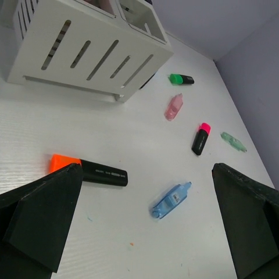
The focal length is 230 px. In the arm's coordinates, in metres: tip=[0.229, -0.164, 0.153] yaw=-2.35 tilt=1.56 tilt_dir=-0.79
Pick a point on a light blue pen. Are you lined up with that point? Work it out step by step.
Light blue pen: at (171, 201)
Going straight down, the gripper lands at: (59, 226)
Error right in the image ≈ 0.157 m
Error up in the image ≈ 0.070 m
Image right, in the arm's axes = (cos(yaw), sin(yaw)) = (cos(-2.35), sin(-2.35)) = (-0.703, -0.711)
Image up, in the arm's axes = (-sin(yaw), cos(yaw)) = (0.711, -0.703)
Move = error right × image right + error up × image up = 0.157 × (-0.703, -0.711) + 0.070 × (0.711, -0.703) = (-0.061, -0.161) m
Target = tip + move = (0.229, -0.164) + (-0.061, -0.161) = (0.168, -0.325) m
Length of the move = √((-0.061)² + (-0.161)²) = 0.172 m
Lined up (within 0.02 m)? 0.172 ≥ 0.02, so no
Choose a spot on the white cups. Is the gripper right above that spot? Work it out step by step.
White cups: at (79, 49)
Going straight down, the gripper lands at: (59, 226)
Error right in the image ≈ -0.056 m (as if seen from straight overhead; perspective puts the point's pixel right of the landing spot)
Error up in the image ≈ 0.174 m
Image right, in the arm's axes = (cos(yaw), sin(yaw)) = (cos(-2.35), sin(-2.35)) = (-0.703, -0.711)
Image up, in the arm's axes = (-sin(yaw), cos(yaw)) = (0.711, -0.703)
Move = error right × image right + error up × image up = -0.056 × (-0.703, -0.711) + 0.174 × (0.711, -0.703) = (0.163, -0.083) m
Target = tip + move = (0.229, -0.164) + (0.163, -0.083) = (0.392, -0.247) m
Length of the move = √(0.163² + (-0.083)²) = 0.183 m
Lined up (within 0.02 m)? 0.183 ≥ 0.02, so no
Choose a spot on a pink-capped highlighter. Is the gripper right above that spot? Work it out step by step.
Pink-capped highlighter: at (201, 138)
Going straight down, the gripper lands at: (59, 226)
Error right in the image ≈ 0.252 m
Error up in the image ≈ 0.242 m
Image right, in the arm's axes = (cos(yaw), sin(yaw)) = (cos(-2.35), sin(-2.35)) = (-0.703, -0.711)
Image up, in the arm's axes = (-sin(yaw), cos(yaw)) = (0.711, -0.703)
Move = error right × image right + error up × image up = 0.252 × (-0.703, -0.711) + 0.242 × (0.711, -0.703) = (-0.005, -0.349) m
Target = tip + move = (0.229, -0.164) + (-0.005, -0.349) = (0.224, -0.513) m
Length of the move = √((-0.005)² + (-0.349)²) = 0.349 m
Lined up (within 0.02 m)? 0.349 ≥ 0.02, so no
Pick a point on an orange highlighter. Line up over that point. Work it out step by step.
Orange highlighter: at (87, 170)
Going straight down, the gripper lands at: (59, 226)
Error right in the image ≈ 0.011 m
Error up in the image ≈ 0.067 m
Image right, in the arm's axes = (cos(yaw), sin(yaw)) = (cos(-2.35), sin(-2.35)) = (-0.703, -0.711)
Image up, in the arm's axes = (-sin(yaw), cos(yaw)) = (0.711, -0.703)
Move = error right × image right + error up × image up = 0.011 × (-0.703, -0.711) + 0.067 × (0.711, -0.703) = (0.040, -0.055) m
Target = tip + move = (0.229, -0.164) + (0.040, -0.055) = (0.269, -0.219) m
Length of the move = √(0.040² + (-0.055)²) = 0.068 m
Already lined up (within 0.02 m)? 0.068 ≥ 0.02, so no
